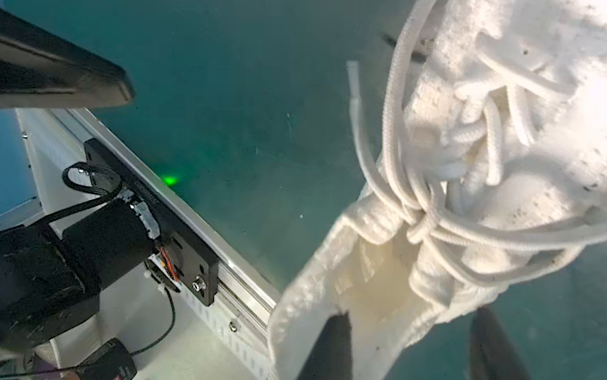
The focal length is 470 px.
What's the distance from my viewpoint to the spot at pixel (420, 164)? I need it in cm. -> Roughly 15 cm.
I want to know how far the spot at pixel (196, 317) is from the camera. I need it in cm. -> The depth is 57 cm.
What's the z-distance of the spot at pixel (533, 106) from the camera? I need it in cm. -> The depth is 13 cm.
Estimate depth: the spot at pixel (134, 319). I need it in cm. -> Somewhere near 75 cm.
